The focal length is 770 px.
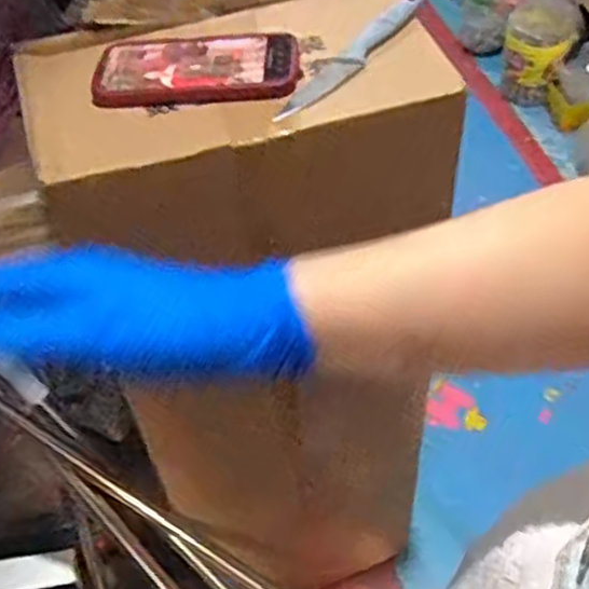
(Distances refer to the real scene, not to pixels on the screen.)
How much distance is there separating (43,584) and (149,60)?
770 mm

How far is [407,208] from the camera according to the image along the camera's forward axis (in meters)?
0.650

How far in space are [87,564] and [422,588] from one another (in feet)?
1.728

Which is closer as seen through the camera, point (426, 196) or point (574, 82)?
point (426, 196)

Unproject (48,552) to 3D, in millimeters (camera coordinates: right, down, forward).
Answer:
(-343, 360, 1091)

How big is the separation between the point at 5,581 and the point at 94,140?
73.4 cm

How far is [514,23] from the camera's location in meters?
1.851

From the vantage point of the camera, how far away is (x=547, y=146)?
179.7 cm

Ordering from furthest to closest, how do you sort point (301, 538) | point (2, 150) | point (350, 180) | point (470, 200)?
point (470, 200)
point (301, 538)
point (2, 150)
point (350, 180)

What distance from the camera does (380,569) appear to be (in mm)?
1246

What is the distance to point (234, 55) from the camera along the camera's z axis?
0.633 m

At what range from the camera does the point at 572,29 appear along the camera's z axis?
1.909m

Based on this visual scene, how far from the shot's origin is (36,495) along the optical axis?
1.101 m

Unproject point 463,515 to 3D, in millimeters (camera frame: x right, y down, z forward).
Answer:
(280, 365, 1266)

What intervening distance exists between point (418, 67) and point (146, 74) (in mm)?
219

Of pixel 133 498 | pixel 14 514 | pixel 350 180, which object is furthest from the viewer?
pixel 14 514

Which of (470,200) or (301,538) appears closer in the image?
(301,538)

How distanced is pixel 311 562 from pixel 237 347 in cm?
97.7

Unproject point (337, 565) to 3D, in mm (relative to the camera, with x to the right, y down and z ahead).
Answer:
(69, 434, 1232)

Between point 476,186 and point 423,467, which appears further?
point 476,186

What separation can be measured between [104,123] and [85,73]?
0.079 metres

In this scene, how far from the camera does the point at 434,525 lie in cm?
126.8

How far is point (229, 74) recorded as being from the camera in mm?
616
